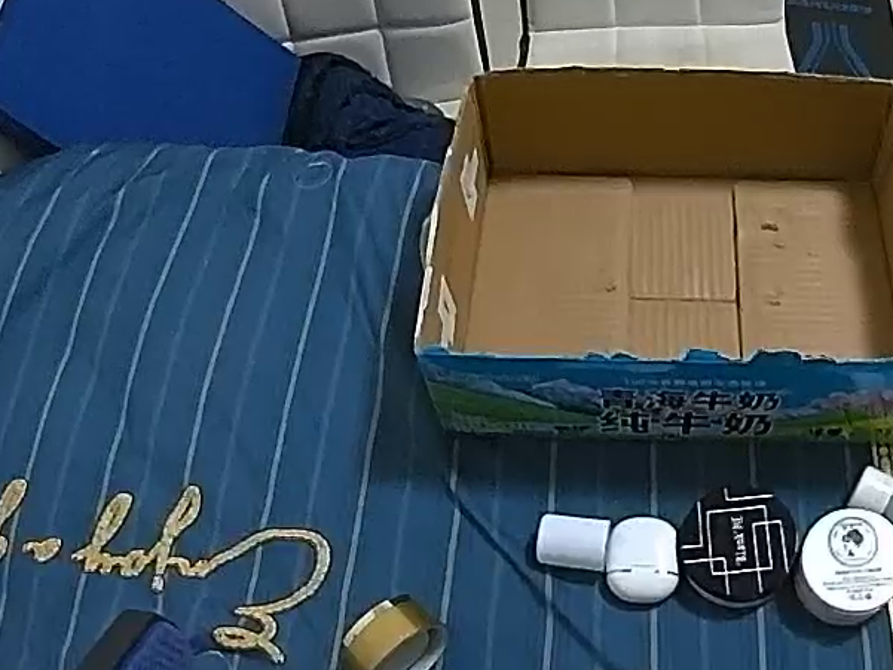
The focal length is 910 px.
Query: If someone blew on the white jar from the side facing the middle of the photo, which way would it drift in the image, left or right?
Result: right
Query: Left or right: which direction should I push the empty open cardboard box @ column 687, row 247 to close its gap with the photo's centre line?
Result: left
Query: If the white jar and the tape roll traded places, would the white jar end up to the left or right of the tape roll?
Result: left
